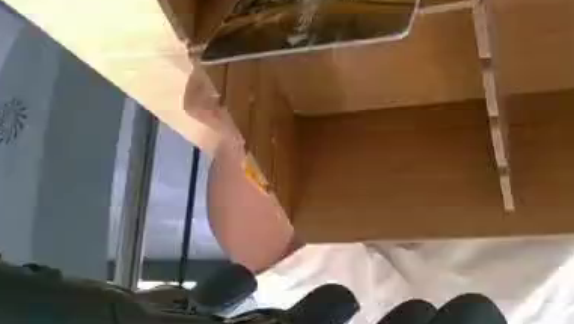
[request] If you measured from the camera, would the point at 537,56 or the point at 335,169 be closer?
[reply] The point at 537,56.
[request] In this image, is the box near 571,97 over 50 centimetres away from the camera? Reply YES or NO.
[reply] NO.
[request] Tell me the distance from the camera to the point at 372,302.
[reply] About 70.4 centimetres.
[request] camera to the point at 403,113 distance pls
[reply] About 29.7 centimetres.
